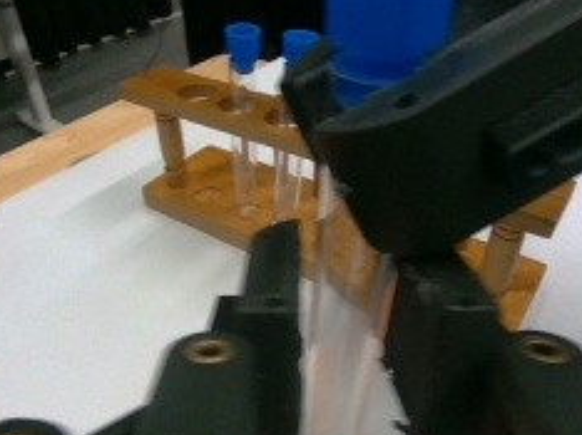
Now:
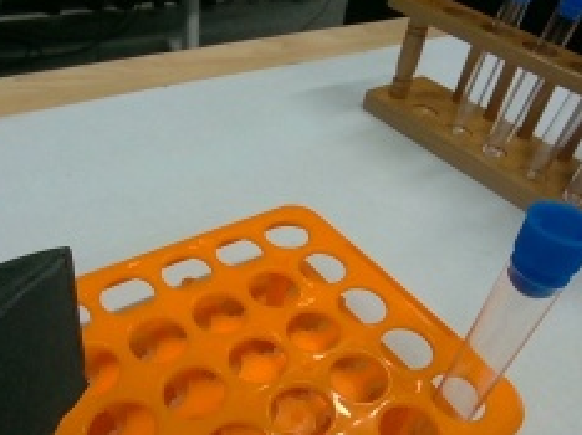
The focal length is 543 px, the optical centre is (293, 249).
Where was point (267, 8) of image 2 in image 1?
[116, 49]
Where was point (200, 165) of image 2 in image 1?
out of view
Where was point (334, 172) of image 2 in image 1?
[108, 311]
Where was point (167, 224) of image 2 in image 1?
out of view
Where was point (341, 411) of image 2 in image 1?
out of view
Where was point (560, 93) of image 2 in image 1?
hidden
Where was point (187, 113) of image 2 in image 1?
out of view
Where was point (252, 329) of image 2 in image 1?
out of view
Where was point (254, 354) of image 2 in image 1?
out of view
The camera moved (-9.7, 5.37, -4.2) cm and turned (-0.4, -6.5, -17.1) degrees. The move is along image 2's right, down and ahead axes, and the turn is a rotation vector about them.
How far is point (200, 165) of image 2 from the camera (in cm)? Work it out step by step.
Match in image 1: out of view, so can't triangulate
Depth by eye ~ 32.9 cm
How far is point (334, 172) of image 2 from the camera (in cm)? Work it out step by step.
Match in image 1: (108, 311)
Lens distortion: small
Corrected for the turn = (108, 311) rotated by (0.4, 6.5, 17.1) degrees = (165, 259)
Parallax in x = 165 - 334 = -169 px
Pixels from centre = 165 - 293 = -128 px
Depth = (focal length * move right - pixels from centre * move ahead) / parallax = (543 * (-9.7) - (-128) * (-4.2)) / (-169) = (-5267.1 - 537.6) / (-169) = -5804.7 / (-169) = 34.3 cm
